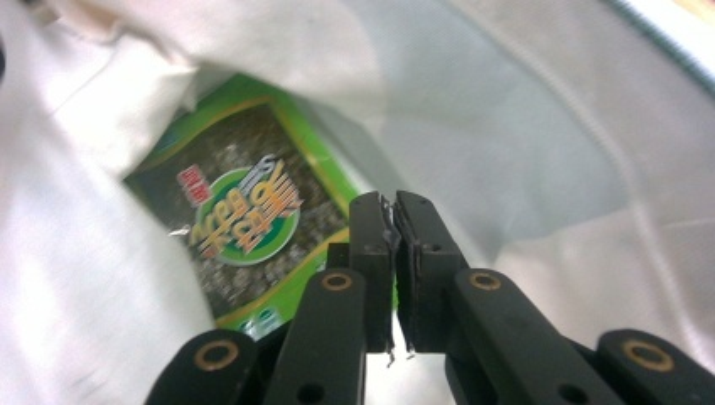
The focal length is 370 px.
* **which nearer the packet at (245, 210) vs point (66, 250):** Point (66, 250).
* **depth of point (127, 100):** 153mm.
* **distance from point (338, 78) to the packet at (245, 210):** 78mm.
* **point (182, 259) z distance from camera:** 152mm.
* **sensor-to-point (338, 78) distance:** 161mm.
